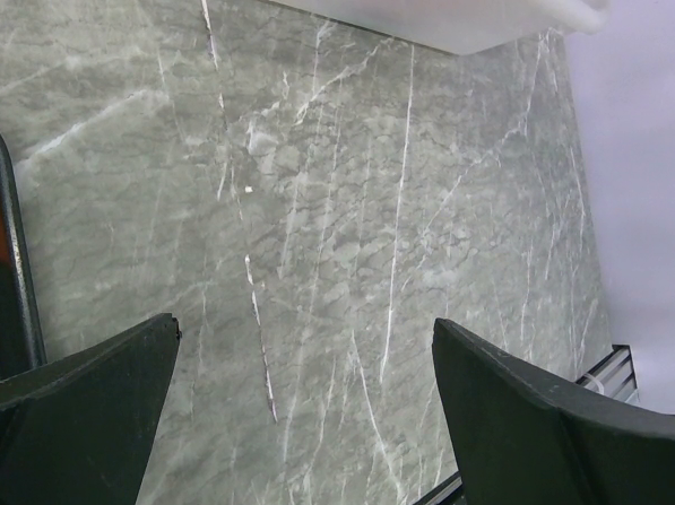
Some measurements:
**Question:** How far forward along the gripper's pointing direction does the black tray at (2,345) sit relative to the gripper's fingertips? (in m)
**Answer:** Approx. 0.012 m.

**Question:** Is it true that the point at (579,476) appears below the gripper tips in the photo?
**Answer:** Yes.

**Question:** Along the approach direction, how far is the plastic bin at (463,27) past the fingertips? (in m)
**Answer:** Approx. 0.319 m.

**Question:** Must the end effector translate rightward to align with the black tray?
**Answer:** No.

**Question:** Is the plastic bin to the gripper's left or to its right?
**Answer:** Right.

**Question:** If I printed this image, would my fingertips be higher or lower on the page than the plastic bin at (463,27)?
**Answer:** Lower.

